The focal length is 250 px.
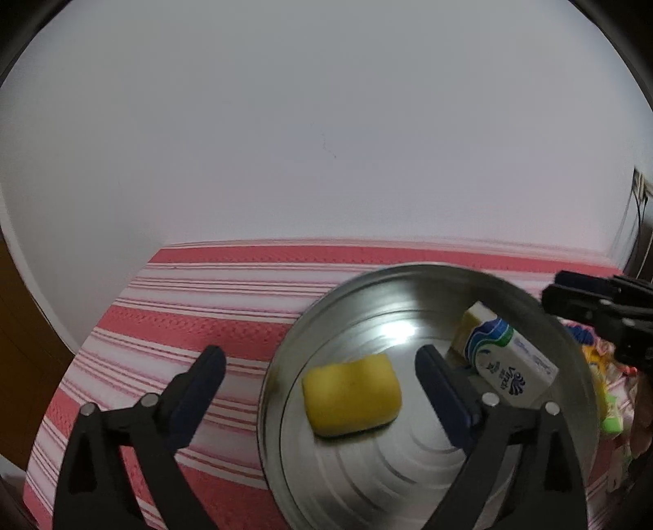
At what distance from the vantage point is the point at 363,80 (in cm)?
23.5

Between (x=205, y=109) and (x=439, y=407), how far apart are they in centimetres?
38.6

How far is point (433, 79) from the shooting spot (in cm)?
22.1

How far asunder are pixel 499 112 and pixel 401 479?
1.419 ft

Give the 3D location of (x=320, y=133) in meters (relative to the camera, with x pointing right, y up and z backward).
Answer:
(-0.001, 0.184, -0.283)

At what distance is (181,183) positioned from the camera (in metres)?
0.324

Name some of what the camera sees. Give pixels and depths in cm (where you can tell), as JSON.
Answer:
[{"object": "round metal basin", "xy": [285, 350]}, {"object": "white tissue pack", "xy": [506, 363], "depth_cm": 13.9}, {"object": "yellow sponge", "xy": [352, 394]}]

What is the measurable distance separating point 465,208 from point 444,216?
0.127 ft

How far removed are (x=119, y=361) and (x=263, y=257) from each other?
231mm

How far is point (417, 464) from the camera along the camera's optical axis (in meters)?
0.123

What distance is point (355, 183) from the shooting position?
0.324 metres

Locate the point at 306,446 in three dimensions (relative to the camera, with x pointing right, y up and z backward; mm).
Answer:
(-9, -107, -135)

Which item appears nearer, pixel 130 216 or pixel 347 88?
pixel 347 88

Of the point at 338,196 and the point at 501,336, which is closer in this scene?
the point at 501,336

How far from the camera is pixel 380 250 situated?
34.0 cm

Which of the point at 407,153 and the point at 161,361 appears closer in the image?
the point at 161,361

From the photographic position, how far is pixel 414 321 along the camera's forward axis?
0.701ft

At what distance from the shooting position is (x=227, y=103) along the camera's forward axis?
254mm
